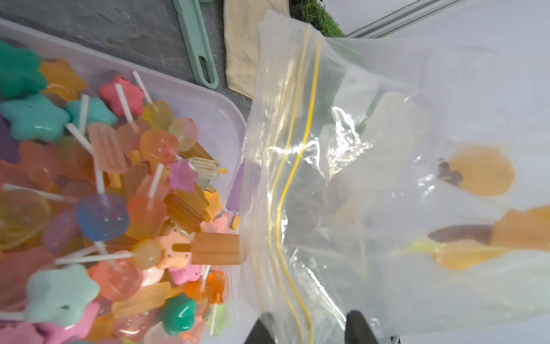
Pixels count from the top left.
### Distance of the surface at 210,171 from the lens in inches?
8.4 inches.

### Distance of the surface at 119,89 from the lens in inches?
6.4 inches.

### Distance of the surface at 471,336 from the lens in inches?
20.1 inches.

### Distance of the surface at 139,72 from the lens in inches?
7.1 inches.

